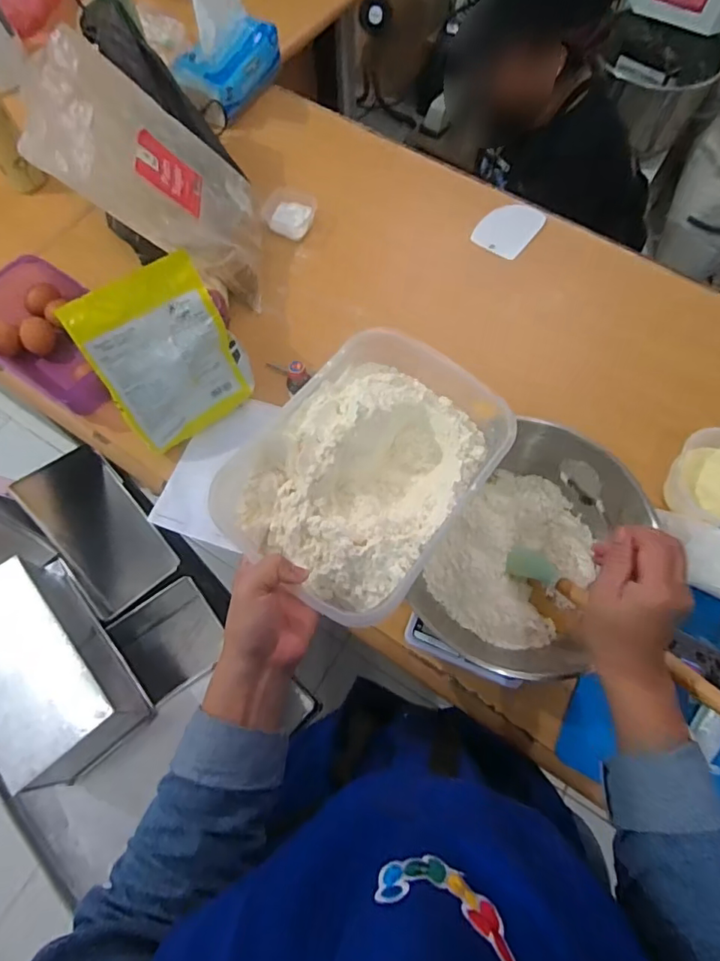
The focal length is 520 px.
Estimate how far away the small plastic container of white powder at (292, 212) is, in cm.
84.7
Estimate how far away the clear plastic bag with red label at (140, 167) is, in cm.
68.9
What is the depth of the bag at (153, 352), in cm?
63.1
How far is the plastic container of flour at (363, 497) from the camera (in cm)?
45.7
